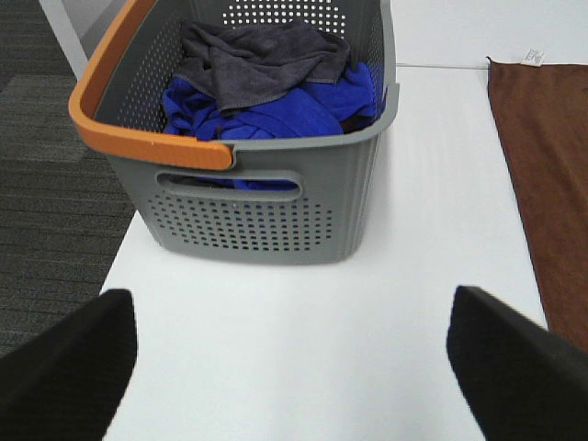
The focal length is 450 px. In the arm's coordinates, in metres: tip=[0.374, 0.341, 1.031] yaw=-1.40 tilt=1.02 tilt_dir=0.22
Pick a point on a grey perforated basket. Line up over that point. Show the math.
Grey perforated basket: at (310, 224)
Going straight down, the gripper lands: below the image
Offset right in the image ≈ 0.007 m
Offset up in the image ≈ 0.187 m
Image right, in the arm's axes = (cos(yaw), sin(yaw)) = (cos(-1.40), sin(-1.40)) = (0.170, -0.985)
Image up, in the arm's axes = (-sin(yaw), cos(yaw)) = (0.985, 0.170)
Move = offset right × image right + offset up × image up = 0.007 × (0.170, -0.985) + 0.187 × (0.985, 0.170) = (0.185, 0.025) m
Target = tip + move = (0.374, 0.341) + (0.185, 0.025) = (0.559, 0.366) m
Length of the move = √(0.185² + 0.025²) = 0.187 m
Lined up before the move (within 0.02 m)? 0.187 ≥ 0.02, so no
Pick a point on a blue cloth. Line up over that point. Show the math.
Blue cloth: at (313, 109)
Going straight down, the gripper lands: below the image
Offset right in the image ≈ 0.014 m
Offset up in the image ≈ 0.362 m
Image right, in the arm's axes = (cos(yaw), sin(yaw)) = (cos(-1.40), sin(-1.40)) = (0.170, -0.985)
Image up, in the arm's axes = (-sin(yaw), cos(yaw)) = (0.985, 0.170)
Move = offset right × image right + offset up × image up = 0.014 × (0.170, -0.985) + 0.362 × (0.985, 0.170) = (0.359, 0.048) m
Target = tip + move = (0.374, 0.341) + (0.359, 0.048) = (0.733, 0.389) m
Length of the move = √(0.359² + 0.048²) = 0.362 m
Lined up before the move (within 0.02 m)? 0.362 ≥ 0.02, so no
